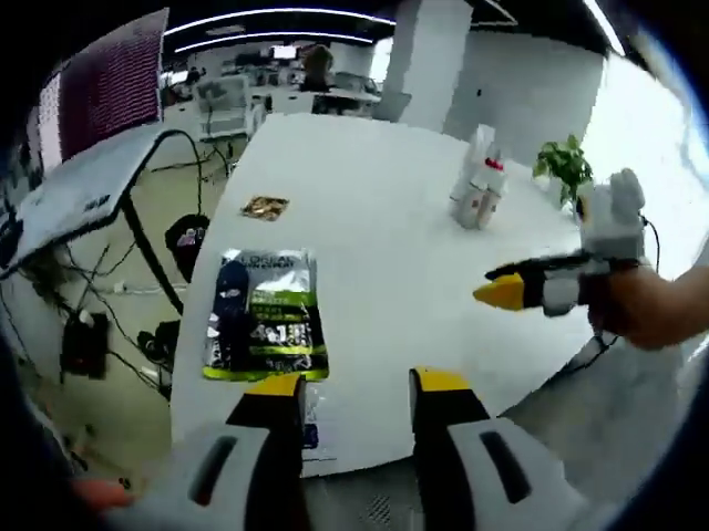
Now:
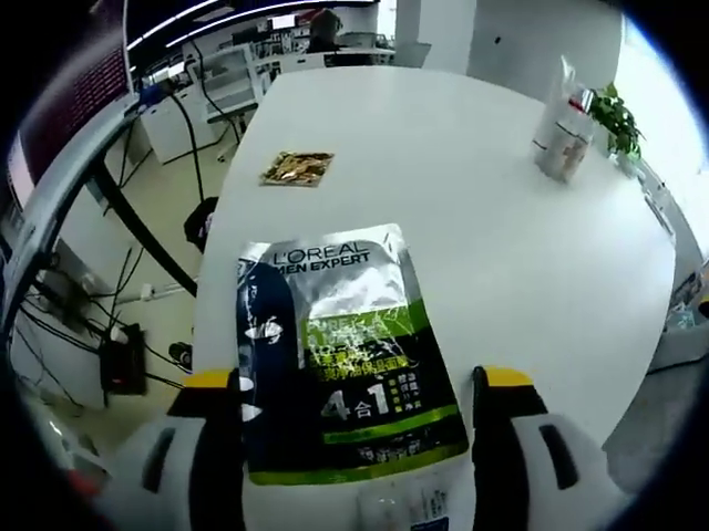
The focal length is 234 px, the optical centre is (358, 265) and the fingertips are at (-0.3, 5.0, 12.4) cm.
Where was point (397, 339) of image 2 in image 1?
[298, 307]
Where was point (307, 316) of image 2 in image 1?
[254, 289]
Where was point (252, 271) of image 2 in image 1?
[229, 264]
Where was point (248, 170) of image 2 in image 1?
[232, 203]
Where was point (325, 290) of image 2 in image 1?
[267, 279]
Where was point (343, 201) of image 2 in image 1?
[288, 234]
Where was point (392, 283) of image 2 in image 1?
[303, 279]
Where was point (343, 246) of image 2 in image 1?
[281, 257]
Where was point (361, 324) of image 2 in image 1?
[281, 297]
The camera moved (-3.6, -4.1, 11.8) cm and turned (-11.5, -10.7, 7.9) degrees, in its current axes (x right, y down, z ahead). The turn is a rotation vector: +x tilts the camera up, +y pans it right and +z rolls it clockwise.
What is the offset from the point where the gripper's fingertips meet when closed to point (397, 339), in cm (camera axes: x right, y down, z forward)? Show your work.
In image 1: (298, 307)
Lens distortion: small
Without the rotation = (298, 307) rotated by (11.5, 10.7, -7.9) degrees = (346, 264)
Shift in y = 264 - 339 = -75 px
Pixels from centre = 264 - 265 = -1 px
Depth = (focal length × move down - pixels from centre × move ahead) / shift = (234 × (-4.1) - (-1) × 11.8) / (-75) = (-959.4 - (-11.8)) / (-75) = -947.6 / (-75) = 12.6 cm
Right of the camera ≈ 2.2 cm
Down from the camera ≈ 4.1 cm
Offset = (right, down, depth) - fingertips = (2.2, 4.1, 12.6) - (-0.3, 5.0, 12.4) = (2.5, -0.9, 0.2) cm
Between the fingers? maybe
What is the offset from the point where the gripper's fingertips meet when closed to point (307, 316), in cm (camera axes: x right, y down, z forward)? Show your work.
In image 1: (254, 289)
Lens distortion: small
Without the rotation = (254, 289) rotated by (11.5, 10.7, -7.9) degrees = (304, 252)
Shift in y = 252 - 316 = -64 px
Pixels from centre = 252 - 265 = -13 px
Depth = (focal length × move down - pixels from centre × move ahead) / shift = (234 × (-4.1) - (-13) × 11.8) / (-64) = (-959.4 - (-153.4)) / (-64) = -806 / (-64) = 12.6 cm
Right of the camera = (x - centre x) × depth / focal length = (307 - 358) × 12.6 / 234 = -2.7 cm
Down from the camera = (y - centre y) × depth / focal length = (316 - 265) × 12.6 / 234 = 2.7 cm
Offset = (right, down, depth) - fingertips = (-2.7, 2.7, 12.6) - (-0.3, 5.0, 12.4) = (-2.4, -2.3, 0.2) cm
Between the fingers? no
